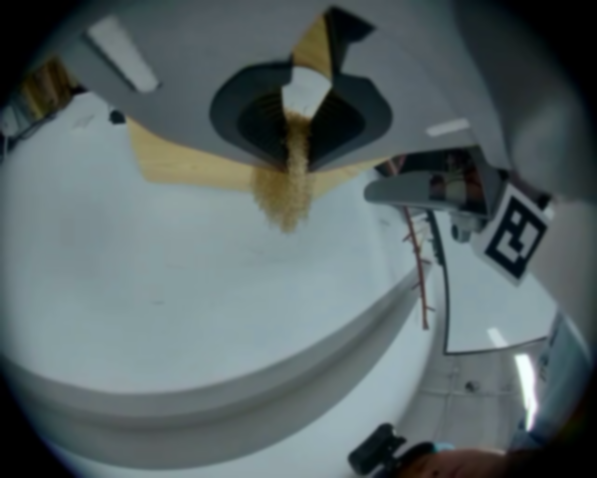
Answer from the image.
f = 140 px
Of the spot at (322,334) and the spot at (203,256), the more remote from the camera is the spot at (322,334).
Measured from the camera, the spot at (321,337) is 19.4 in away.
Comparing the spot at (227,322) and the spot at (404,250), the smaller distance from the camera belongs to the spot at (227,322).
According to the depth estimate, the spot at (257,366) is 13.2 in from the camera.
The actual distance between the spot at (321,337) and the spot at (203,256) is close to 20.1 in.
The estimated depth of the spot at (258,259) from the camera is 16.9 in.
